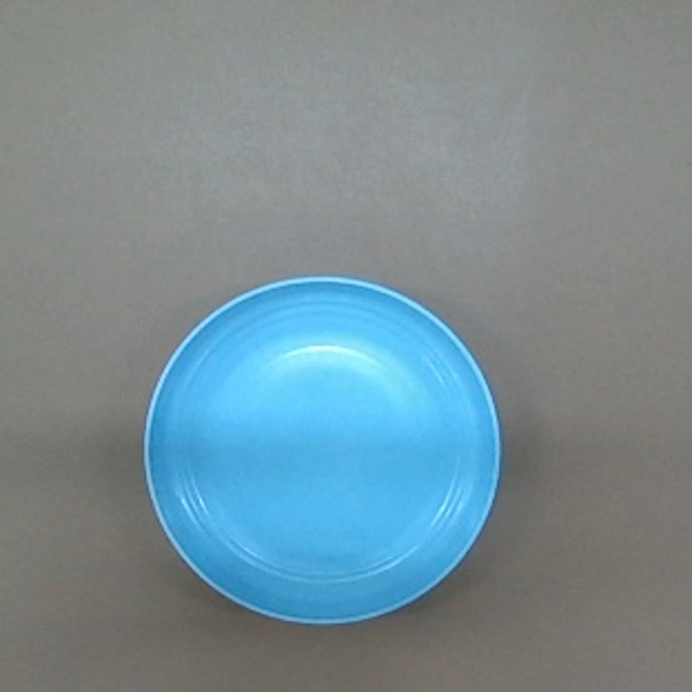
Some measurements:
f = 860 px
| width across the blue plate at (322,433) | 19.6 cm |
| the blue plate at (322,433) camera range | 49.6 cm |
